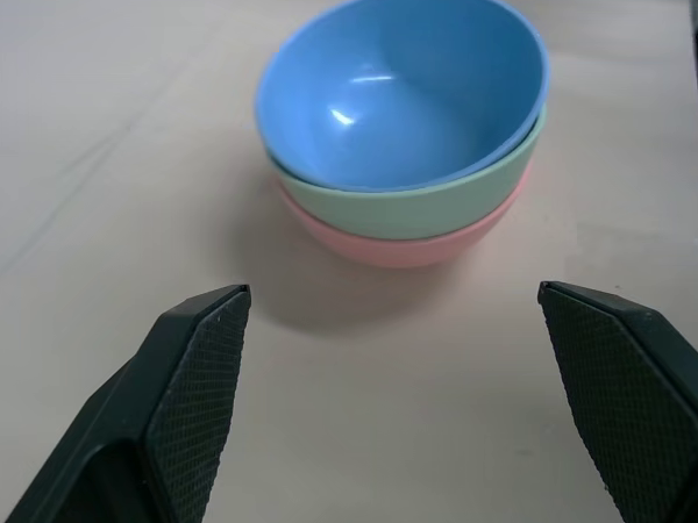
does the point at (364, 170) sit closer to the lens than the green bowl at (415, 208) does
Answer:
no
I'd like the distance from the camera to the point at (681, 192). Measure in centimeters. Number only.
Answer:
25.8
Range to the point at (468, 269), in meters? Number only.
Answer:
0.241
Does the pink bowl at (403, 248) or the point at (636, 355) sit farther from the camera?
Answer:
pink bowl at (403, 248)
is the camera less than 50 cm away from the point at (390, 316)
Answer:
yes
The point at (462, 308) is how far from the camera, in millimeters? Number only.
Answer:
229
